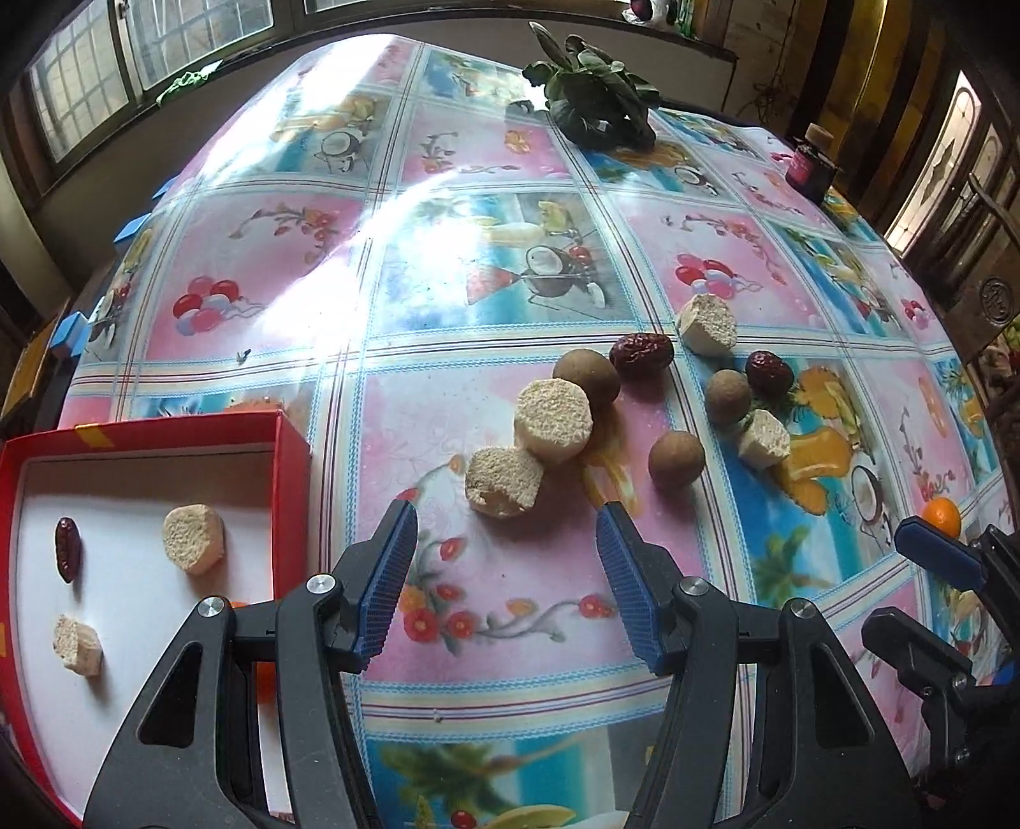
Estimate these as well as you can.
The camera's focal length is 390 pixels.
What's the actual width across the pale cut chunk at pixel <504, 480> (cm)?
2.4 cm.
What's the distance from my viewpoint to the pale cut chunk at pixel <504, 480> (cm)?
12.7 cm.
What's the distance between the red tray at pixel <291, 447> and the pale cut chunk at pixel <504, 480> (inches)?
3.0 in.
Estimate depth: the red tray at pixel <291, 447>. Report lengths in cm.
12.2 cm.
